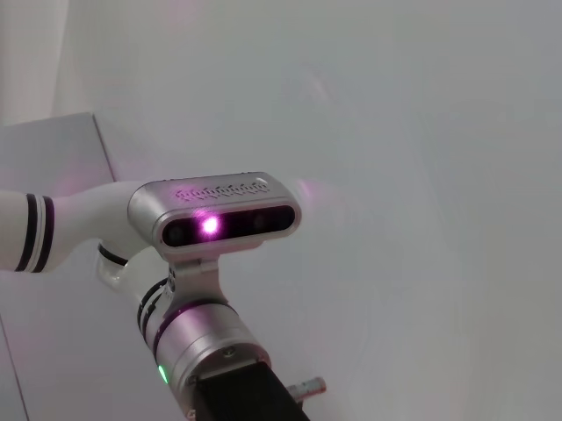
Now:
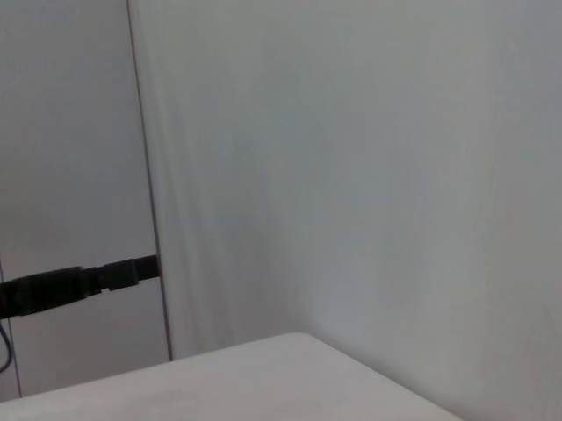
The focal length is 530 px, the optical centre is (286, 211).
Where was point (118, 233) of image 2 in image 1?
out of view
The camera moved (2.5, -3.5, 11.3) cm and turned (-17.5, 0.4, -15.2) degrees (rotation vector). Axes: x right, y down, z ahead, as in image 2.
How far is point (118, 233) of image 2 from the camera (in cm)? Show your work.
Same point in image 1: out of view, so can't triangulate
Depth ≈ 109.6 cm
